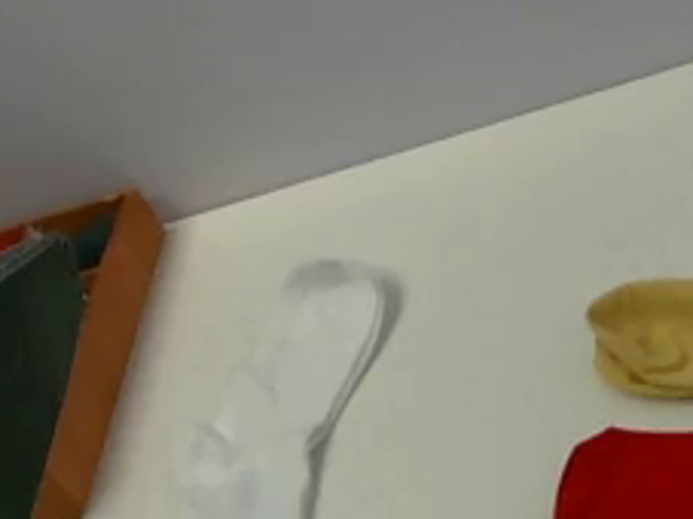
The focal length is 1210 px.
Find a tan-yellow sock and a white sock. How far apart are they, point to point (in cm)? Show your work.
Tan-yellow sock: pixel (673, 340), depth ≈ 63.9 cm
White sock: pixel (254, 456), depth ≈ 70.3 cm
Difference across the image ≈ 24.7 cm
Depth difference = 70.3 − 63.9 = 6.4 cm
Total distance = √(difference across the image² + depth difference²) = √(24.7² + 6.4²) = 25.5 cm
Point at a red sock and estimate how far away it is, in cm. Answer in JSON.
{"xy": [654, 508], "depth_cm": 57.1}
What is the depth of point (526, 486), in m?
0.620
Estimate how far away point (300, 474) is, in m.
0.679
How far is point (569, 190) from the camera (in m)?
0.791
